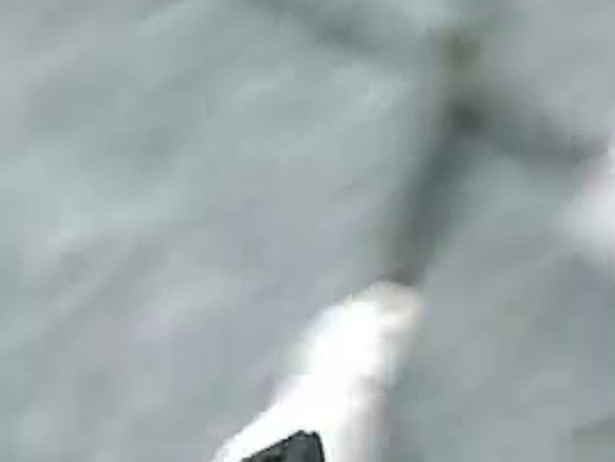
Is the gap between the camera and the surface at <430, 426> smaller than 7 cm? Nope
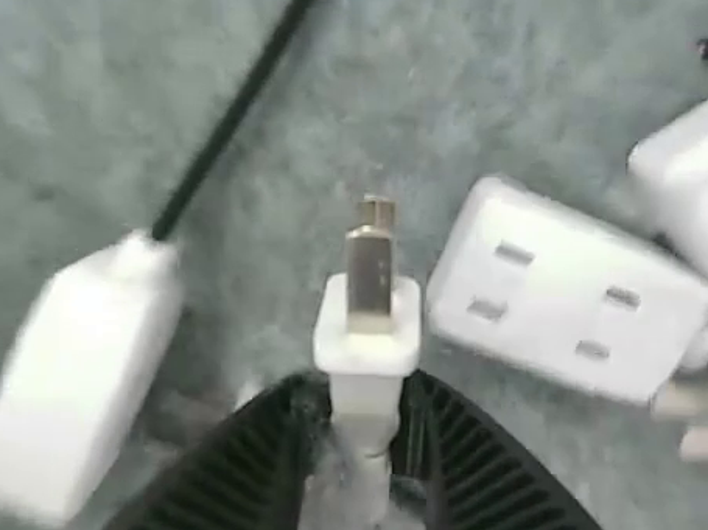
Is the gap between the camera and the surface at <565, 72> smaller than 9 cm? Nope
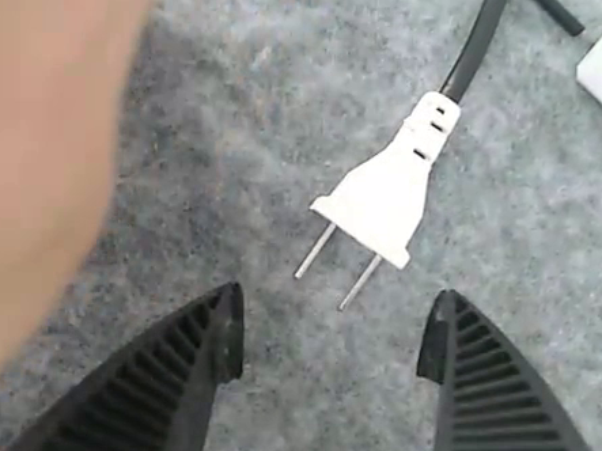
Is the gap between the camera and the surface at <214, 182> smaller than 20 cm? Yep
